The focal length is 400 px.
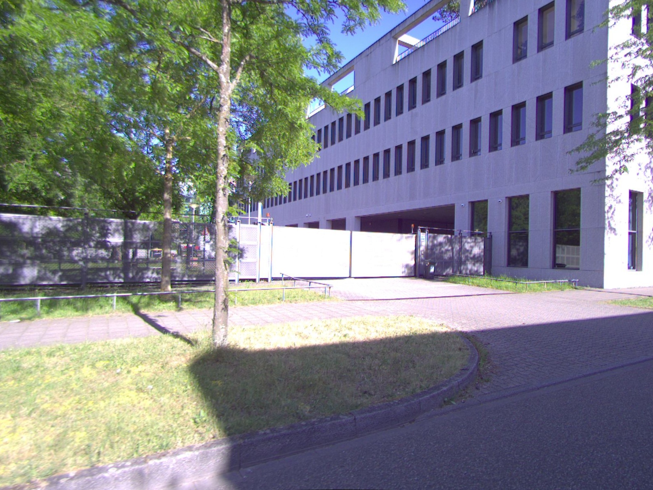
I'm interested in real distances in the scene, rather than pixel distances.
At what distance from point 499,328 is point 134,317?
6.96m

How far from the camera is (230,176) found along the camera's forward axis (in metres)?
5.06

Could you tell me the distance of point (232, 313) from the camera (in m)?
8.18

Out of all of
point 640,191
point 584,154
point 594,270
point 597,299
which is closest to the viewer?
point 597,299

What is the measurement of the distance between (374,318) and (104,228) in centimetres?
1037

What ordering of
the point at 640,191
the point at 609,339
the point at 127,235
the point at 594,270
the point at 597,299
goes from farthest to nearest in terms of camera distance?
the point at 640,191
the point at 594,270
the point at 127,235
the point at 597,299
the point at 609,339

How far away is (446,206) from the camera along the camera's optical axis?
28998mm

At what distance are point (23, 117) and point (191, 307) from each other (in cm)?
454

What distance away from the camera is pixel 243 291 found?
11.3m

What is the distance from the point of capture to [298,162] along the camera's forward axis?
11.5 meters

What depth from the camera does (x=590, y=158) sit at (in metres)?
18.2

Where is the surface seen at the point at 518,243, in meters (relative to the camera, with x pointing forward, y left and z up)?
(24.42, -11.94, 0.11)

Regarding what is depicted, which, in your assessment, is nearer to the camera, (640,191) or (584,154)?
(584,154)

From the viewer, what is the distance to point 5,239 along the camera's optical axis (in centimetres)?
1250

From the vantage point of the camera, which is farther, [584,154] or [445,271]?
[445,271]

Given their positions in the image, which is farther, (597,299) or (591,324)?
(597,299)

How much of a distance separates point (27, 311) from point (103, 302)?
50.7 inches

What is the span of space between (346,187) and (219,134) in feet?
108

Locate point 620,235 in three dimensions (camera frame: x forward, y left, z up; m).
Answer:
(18.54, -14.01, 0.44)

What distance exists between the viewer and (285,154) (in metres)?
11.4

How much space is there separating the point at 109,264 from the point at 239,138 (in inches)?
431

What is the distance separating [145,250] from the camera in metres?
14.4

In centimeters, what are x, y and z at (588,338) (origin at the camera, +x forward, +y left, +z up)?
(697, -470, -161)
